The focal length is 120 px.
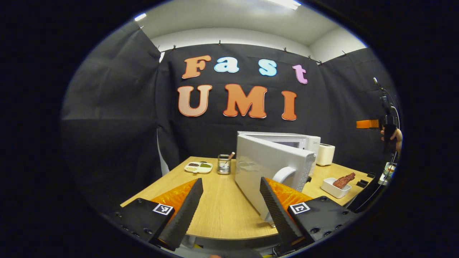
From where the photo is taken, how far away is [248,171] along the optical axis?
0.37 m

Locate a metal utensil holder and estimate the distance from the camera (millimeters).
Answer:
(224,164), 642 millimeters

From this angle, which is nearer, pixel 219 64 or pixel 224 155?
pixel 224 155

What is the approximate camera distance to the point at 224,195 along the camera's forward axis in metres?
0.39

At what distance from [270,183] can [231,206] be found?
293 mm

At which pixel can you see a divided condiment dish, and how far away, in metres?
[198,167], 0.655 metres

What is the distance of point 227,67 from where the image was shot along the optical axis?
929mm

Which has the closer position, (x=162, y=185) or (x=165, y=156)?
(x=162, y=185)

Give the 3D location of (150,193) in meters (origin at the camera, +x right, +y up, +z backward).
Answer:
(-0.309, -0.277, -0.300)

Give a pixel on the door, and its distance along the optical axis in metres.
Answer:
[265, 165], 0.268 metres

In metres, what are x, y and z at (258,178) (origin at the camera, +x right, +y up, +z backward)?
(0.083, -0.155, -0.294)

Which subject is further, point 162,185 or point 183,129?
point 183,129

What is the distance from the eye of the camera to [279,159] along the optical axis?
21.8 cm

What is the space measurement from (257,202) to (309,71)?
148.3 centimetres

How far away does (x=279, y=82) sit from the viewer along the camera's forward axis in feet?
3.02

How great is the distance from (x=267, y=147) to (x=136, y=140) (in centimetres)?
87.9

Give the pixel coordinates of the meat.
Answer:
(343, 179)

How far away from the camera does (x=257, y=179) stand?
1.002 feet

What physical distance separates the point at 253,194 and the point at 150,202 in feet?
1.10

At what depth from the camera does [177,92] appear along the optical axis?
94.7 centimetres

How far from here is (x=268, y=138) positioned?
1.562 feet
